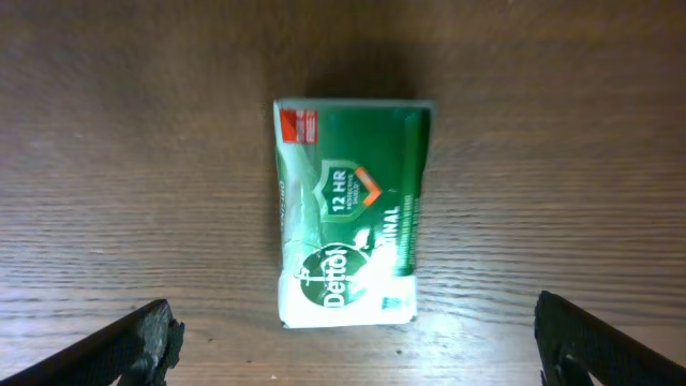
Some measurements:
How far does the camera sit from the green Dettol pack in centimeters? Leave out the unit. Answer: 11.5
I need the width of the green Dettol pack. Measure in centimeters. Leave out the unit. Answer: 4.9
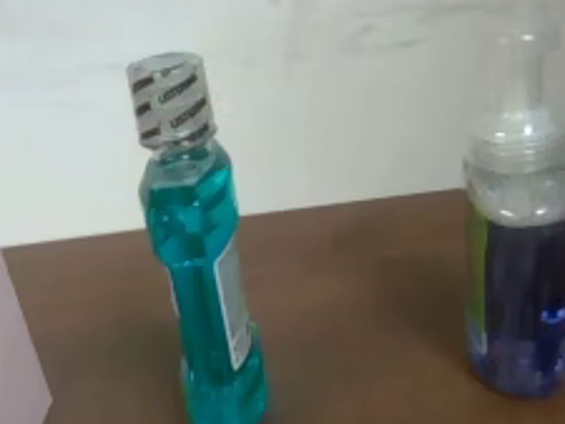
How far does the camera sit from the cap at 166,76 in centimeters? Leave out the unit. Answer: 32.1
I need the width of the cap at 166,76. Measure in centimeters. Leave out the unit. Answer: 3.0
